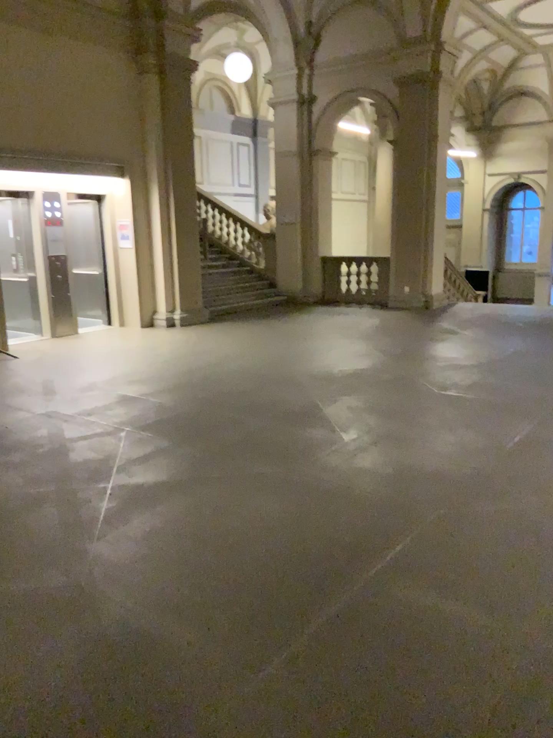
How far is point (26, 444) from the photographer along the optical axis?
457cm

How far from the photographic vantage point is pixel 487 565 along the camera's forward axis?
112 inches

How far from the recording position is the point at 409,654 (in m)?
2.26

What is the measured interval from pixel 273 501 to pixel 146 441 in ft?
4.64

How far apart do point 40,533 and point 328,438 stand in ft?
7.12

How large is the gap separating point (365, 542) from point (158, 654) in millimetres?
1214

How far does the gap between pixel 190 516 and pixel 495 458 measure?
6.95ft

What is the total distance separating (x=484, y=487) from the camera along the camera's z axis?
3717 mm

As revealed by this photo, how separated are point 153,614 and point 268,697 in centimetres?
68

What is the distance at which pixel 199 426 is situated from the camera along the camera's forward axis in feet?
16.2

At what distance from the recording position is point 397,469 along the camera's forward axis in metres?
4.01

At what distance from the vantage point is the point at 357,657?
2.26 meters

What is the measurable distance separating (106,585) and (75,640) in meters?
0.38

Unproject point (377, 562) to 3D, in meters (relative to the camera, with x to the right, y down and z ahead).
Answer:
(0.48, 0.95, 2.90)

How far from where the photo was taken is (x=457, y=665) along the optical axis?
86.3 inches

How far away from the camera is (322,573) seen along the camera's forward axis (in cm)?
282

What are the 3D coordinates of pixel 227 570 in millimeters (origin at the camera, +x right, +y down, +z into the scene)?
(-222, 976, 2861)

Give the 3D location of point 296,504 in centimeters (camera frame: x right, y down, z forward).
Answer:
(12, 83, 354)
